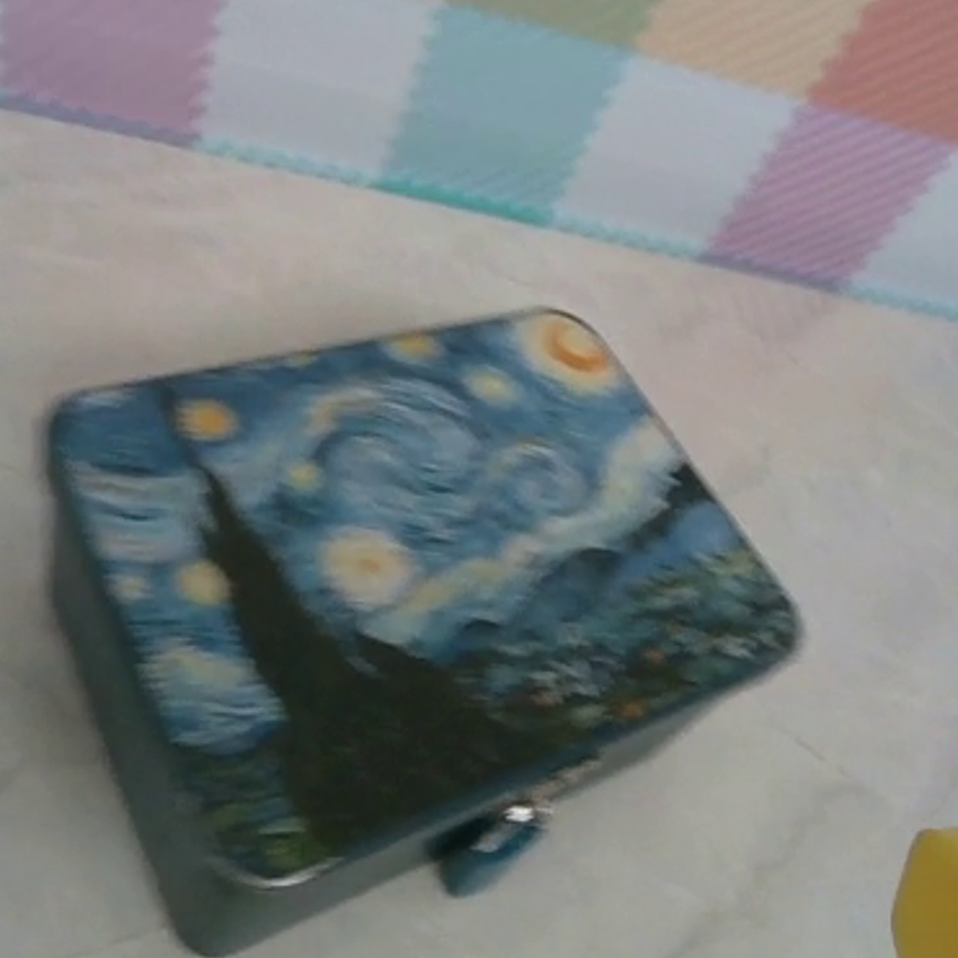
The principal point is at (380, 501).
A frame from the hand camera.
What move, in centimeters along the camera axes (x right, y down, z forward), would bring the gripper's fingertips exactly to the padlock?
(2.8, 5.3, 16.8)

